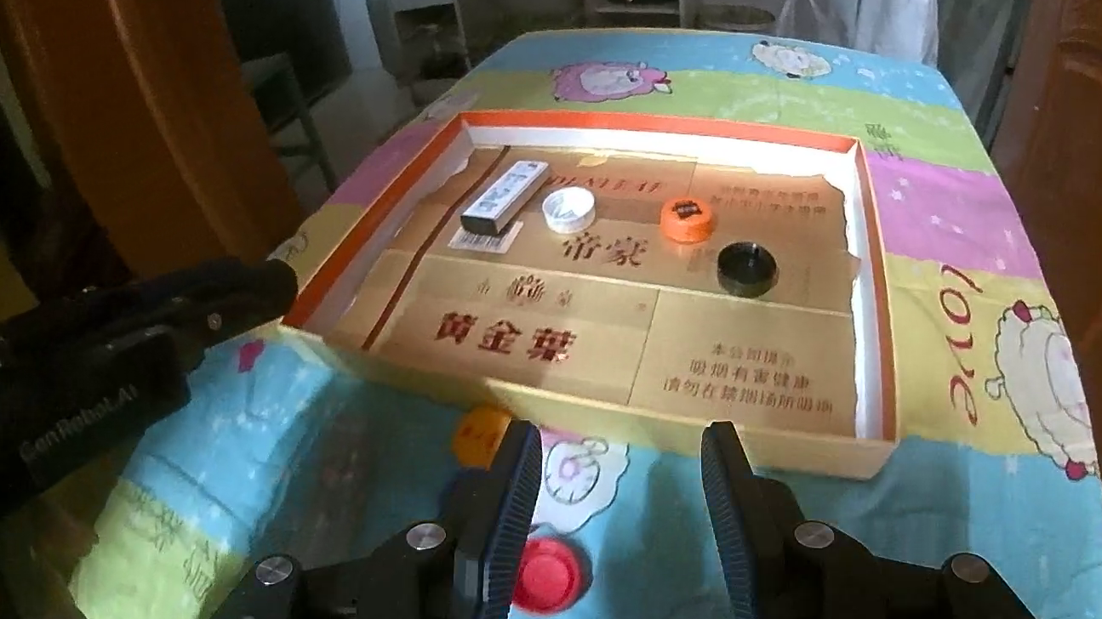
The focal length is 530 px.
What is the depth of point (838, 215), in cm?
30.4
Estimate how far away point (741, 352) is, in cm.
24.3
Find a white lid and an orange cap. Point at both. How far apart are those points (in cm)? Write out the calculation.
White lid: pixel (571, 210), depth ≈ 30.3 cm
Orange cap: pixel (688, 221), depth ≈ 28.6 cm
Gap across the image ≈ 6.7 cm
Depth gap = 30.3 - 28.6 = 1.7 cm
Total distance = √(gap across the image² + depth gap²) = √(6.7² + 1.7²) = 6.9 cm
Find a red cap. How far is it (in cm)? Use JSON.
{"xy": [551, 570], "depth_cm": 17.6}
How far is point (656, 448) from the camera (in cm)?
21.0
